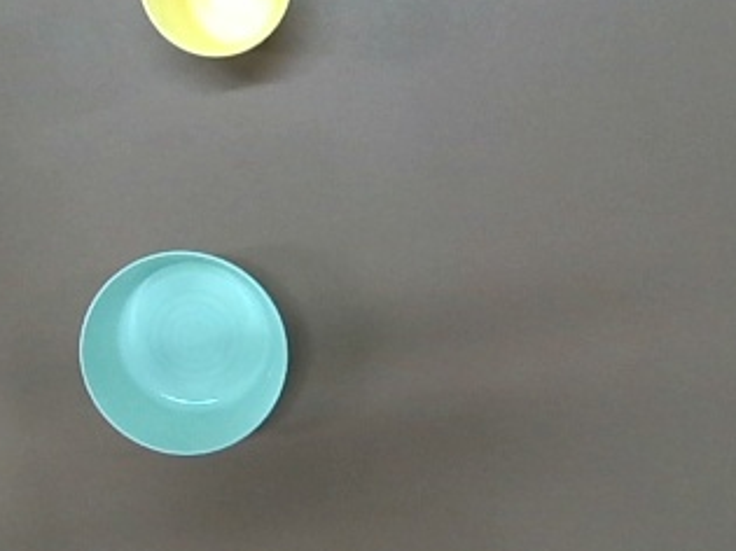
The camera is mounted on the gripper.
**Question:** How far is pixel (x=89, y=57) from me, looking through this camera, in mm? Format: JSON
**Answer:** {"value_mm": 520}

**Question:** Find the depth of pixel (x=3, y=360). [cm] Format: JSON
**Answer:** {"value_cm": 55.4}

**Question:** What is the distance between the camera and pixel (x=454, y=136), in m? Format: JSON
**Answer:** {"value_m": 0.540}

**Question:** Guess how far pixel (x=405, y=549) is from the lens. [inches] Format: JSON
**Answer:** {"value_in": 23.2}

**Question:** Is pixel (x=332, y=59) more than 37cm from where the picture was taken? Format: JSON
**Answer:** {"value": true}

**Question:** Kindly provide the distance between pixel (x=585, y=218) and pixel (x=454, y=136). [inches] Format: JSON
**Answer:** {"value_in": 3.7}

